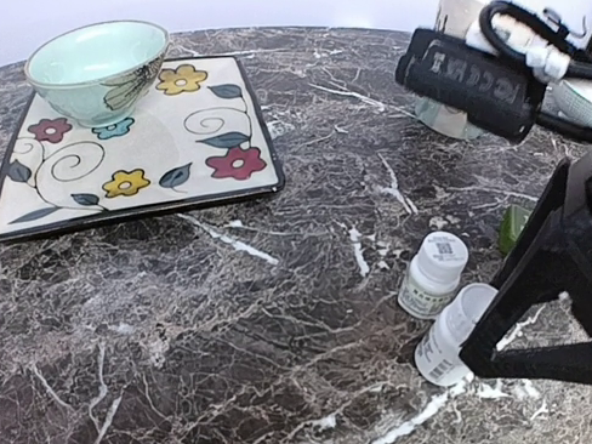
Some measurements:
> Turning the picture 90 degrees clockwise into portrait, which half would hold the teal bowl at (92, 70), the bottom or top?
top
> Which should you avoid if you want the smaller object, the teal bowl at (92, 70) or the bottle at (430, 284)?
the teal bowl
